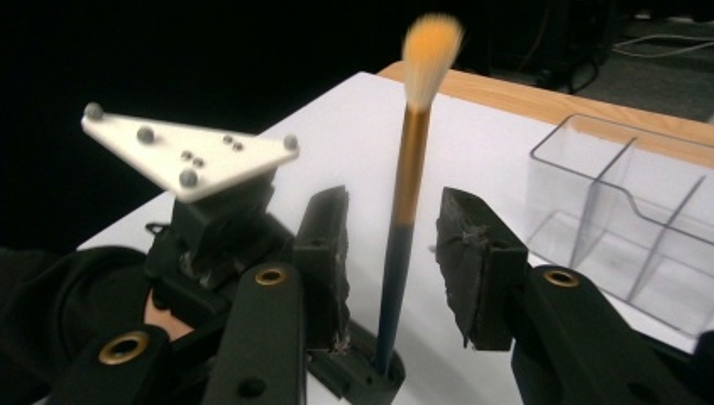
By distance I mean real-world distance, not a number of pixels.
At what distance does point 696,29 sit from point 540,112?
1782mm

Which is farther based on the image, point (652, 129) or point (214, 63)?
point (214, 63)

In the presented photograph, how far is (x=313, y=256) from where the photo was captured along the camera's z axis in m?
0.072

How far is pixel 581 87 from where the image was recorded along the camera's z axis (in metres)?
1.524

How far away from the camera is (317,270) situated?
0.073 meters

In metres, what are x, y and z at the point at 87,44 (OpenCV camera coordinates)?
(-0.518, -0.303, 0.699)

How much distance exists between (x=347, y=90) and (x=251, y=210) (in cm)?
46.1

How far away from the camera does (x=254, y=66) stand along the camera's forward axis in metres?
1.013

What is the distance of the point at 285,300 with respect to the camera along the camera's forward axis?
2.41 inches

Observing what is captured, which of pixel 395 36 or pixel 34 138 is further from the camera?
pixel 395 36

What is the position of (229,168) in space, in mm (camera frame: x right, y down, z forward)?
(-56, -15, 162)

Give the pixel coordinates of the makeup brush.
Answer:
(411,168)

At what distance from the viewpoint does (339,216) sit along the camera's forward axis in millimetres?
85

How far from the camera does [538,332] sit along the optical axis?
0.204 ft

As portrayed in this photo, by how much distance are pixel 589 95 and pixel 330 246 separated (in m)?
1.743

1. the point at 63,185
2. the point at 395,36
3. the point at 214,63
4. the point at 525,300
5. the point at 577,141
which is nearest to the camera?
the point at 525,300

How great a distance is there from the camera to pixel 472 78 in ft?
1.910

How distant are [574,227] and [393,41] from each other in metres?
1.425
